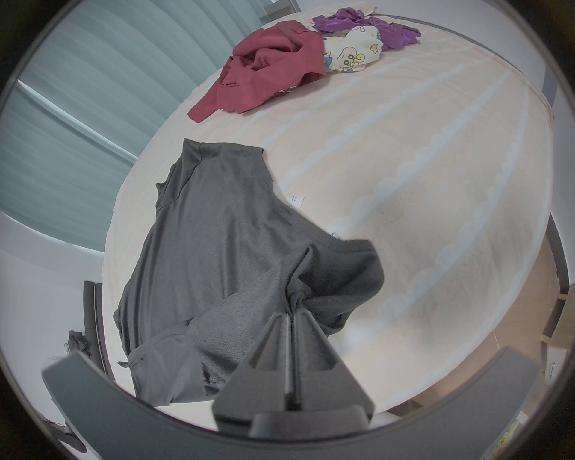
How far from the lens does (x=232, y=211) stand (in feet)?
0.585

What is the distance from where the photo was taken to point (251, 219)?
0.165 m

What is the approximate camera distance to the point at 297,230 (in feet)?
0.457

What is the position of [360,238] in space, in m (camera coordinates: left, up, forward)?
(-0.060, -0.007, 0.119)

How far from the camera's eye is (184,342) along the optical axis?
0.483 ft

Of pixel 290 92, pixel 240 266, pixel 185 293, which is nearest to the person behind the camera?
pixel 240 266

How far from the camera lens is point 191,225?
0.675 ft

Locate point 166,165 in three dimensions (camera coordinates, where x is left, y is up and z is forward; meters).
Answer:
(0.343, 0.184, 0.352)

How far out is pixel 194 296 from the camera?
6.64 inches

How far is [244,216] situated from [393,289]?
6.17 inches

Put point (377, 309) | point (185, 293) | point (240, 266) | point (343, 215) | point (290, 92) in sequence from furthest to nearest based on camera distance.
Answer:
point (290, 92) > point (185, 293) > point (240, 266) > point (343, 215) > point (377, 309)

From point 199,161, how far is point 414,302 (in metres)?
0.345

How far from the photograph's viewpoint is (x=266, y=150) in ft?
0.629

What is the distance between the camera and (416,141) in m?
0.116

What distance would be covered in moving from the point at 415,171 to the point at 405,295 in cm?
10.8

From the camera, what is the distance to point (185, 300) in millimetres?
173

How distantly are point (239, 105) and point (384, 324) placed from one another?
13.70 inches

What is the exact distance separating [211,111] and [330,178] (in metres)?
0.391

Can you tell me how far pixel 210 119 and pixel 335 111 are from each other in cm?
31.9

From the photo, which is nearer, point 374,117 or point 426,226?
point 426,226

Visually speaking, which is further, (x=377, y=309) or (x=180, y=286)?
(x=180, y=286)

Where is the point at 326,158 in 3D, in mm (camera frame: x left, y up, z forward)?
(-42, 76, 153)

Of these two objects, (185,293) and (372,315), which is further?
(185,293)
